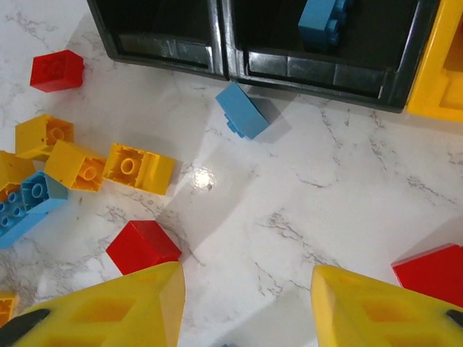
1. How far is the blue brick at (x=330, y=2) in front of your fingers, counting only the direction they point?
approximately 164 mm
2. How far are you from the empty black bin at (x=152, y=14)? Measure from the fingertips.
approximately 274 mm
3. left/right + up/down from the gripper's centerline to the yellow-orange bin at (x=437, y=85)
right: 102 mm, up: 38 mm
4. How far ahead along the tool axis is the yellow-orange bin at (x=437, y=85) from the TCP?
approximately 101 mm
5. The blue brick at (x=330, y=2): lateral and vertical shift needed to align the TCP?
right: 54 mm, up: 81 mm
